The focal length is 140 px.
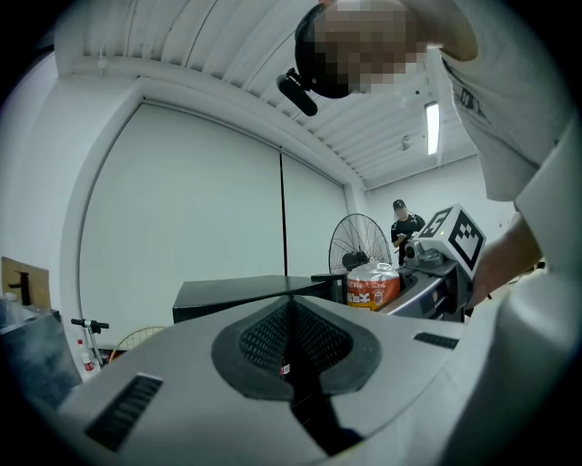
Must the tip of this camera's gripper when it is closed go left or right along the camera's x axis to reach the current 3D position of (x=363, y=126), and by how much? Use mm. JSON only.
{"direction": "right", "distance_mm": 1046}

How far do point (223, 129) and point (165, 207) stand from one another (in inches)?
39.57

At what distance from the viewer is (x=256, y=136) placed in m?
1.403

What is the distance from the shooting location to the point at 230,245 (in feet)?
3.572

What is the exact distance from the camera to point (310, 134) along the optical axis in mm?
1759

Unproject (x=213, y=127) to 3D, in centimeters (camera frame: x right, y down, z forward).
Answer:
(-79.9, -107.5, 108.6)

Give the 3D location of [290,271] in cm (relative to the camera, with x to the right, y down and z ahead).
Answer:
(-1.2, 42.3, 147.2)

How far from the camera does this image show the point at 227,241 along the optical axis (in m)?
1.078

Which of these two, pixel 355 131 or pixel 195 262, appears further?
pixel 355 131

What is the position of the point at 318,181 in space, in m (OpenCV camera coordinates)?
(0.444, -0.848, 2.153)

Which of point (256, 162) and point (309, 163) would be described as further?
point (309, 163)

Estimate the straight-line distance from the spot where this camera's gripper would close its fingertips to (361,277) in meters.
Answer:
0.078

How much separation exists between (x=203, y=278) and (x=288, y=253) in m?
0.872

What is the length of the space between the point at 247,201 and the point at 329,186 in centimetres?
166.9

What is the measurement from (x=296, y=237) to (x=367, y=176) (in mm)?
2572

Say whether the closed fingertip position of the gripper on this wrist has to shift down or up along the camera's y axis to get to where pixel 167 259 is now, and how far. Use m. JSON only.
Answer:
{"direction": "down", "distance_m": 0.131}

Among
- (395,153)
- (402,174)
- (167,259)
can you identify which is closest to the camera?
(167,259)

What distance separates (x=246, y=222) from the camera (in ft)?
4.021

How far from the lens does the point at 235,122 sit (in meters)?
1.200

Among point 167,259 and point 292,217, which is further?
point 292,217

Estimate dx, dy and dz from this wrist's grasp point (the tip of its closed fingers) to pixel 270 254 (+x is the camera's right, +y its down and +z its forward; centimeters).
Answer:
(-21.8, 15.8, 123.4)

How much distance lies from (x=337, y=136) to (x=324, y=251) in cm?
178.6

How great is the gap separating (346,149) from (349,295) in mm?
2640

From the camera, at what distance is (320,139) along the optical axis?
1.888 metres

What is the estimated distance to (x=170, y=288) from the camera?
0.727m

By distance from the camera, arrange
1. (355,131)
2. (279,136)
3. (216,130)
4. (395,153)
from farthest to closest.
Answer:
(395,153) > (355,131) > (279,136) > (216,130)

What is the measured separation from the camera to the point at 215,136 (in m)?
1.103
